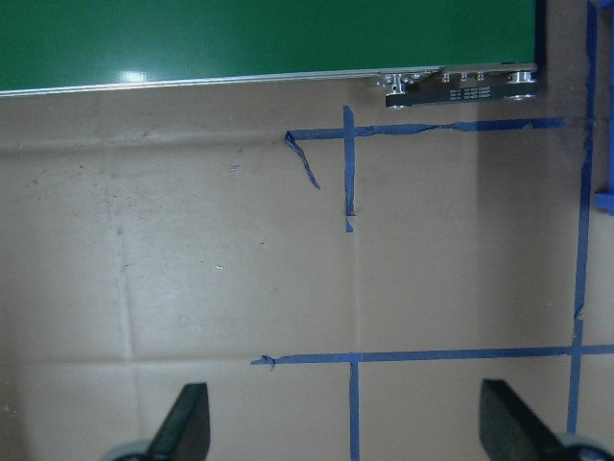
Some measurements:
Which would the camera see as farther away: the point at (211, 40) or the point at (17, 113)?
(1) the point at (211, 40)
(2) the point at (17, 113)
Answer: 2
Please tell me the depth of the point at (427, 426) as seen from the camera.
(1) 497 mm
(2) 241 mm
Answer: 1
Distance of the point at (251, 129) from the lens?
(1) 230 mm
(2) 1761 mm
(3) 453 mm
(4) 893 mm
Answer: 3
Is the point at (573, 115) in excess of 250 mm from the lens?
(1) Yes
(2) No
Answer: 1
Okay, how far behind the point at (71, 20) does the point at (313, 91) sit?
(1) 49 mm
(2) 70 mm
(3) 100 mm
Answer: 2
